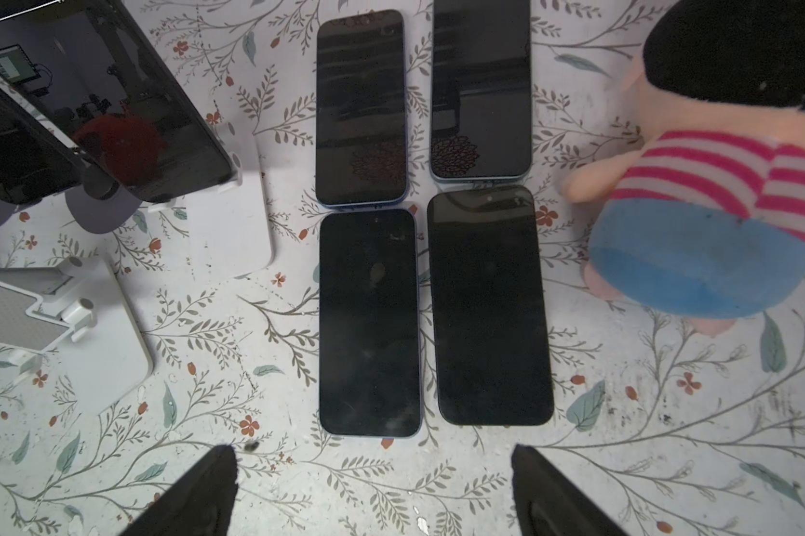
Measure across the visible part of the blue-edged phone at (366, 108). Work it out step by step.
Actual size ≈ 7.0 cm
Endpoints: (316, 108), (405, 108)
Apparent size = 405 - 316 = 89 px
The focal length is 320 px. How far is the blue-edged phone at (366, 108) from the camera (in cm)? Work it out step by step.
Distance = focal length * actual size / apparent size = 320 * 7.0 / 89 = 25.2 cm
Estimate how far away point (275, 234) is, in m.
0.256
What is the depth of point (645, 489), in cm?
19.3
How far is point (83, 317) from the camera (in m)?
0.228
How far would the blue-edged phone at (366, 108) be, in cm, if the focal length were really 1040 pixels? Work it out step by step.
Distance = focal length * actual size / apparent size = 1040 * 7.0 / 89 = 81.8 cm
